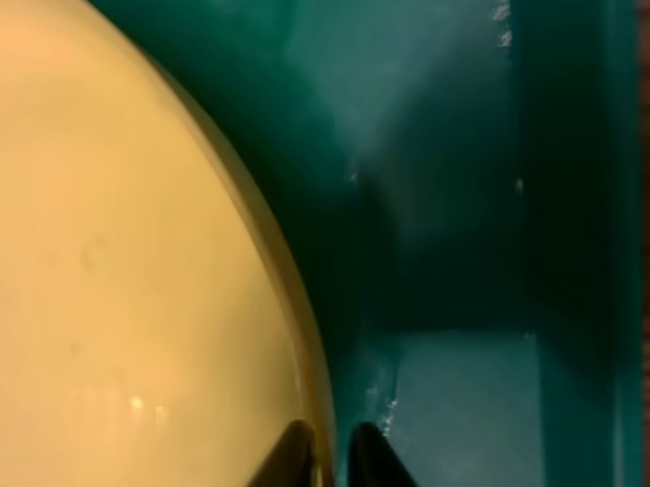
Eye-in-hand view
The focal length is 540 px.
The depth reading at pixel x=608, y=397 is 0.108 metres.
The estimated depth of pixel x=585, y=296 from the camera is 0.105 metres.
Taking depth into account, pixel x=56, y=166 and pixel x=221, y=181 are 0.039 metres apart.
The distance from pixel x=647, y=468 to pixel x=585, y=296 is 0.040 metres.
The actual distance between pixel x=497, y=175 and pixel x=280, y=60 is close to 0.049 metres.
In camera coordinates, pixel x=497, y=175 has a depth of 0.104 metres.
